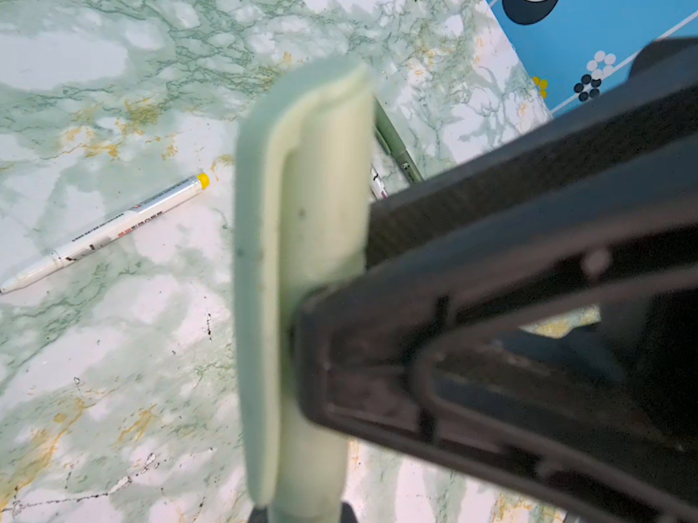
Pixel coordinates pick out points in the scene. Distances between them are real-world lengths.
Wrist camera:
How much distance lies between the spot at pixel (119, 120) and the spot at pixel (93, 324), point to point?
12.1 centimetres
The spot at pixel (231, 457) is how far from the camera?
23.8 centimetres
Which is the more faraway one, the spot at pixel (119, 120) or the spot at pixel (30, 349)?
The spot at pixel (119, 120)
Which is closest to the camera between the spot at pixel (140, 481) and the spot at pixel (423, 82)?
The spot at pixel (140, 481)
Which has more distance from the camera: the spot at pixel (93, 324) or the spot at pixel (208, 225)?
The spot at pixel (208, 225)
